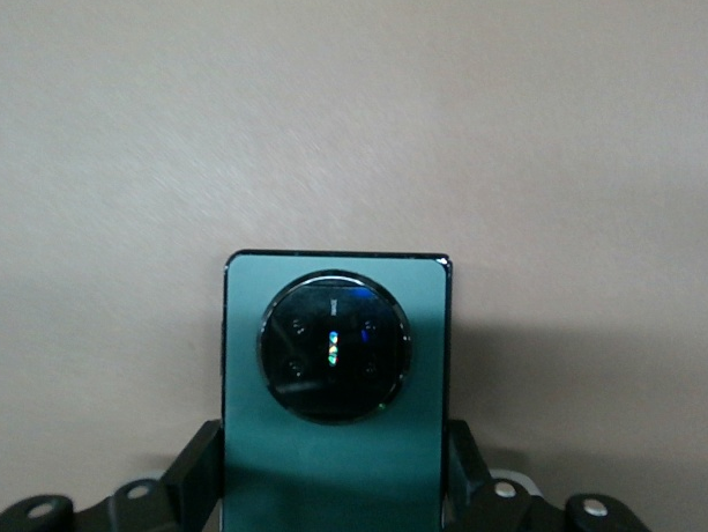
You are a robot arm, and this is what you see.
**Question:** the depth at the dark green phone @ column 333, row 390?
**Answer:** 13.2 cm, roughly.

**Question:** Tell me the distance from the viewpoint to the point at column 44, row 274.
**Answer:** Close to 15.1 cm.

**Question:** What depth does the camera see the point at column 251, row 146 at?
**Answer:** I'd estimate 15.2 cm.

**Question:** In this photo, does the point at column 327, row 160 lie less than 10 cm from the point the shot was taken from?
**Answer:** Nope.

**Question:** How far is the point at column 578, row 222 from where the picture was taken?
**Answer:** 15.3 cm from the camera.

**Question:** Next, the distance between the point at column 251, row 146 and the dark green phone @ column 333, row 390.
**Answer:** That's roughly 8.5 cm.

